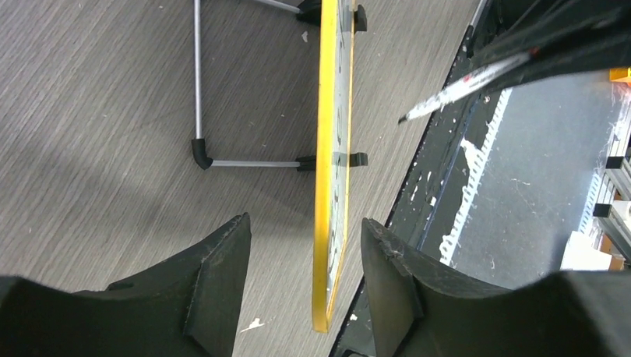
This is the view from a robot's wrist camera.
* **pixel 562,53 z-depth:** 7 inches
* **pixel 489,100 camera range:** 20 inches
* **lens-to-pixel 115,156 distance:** 10 inches
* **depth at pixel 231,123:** 12 inches
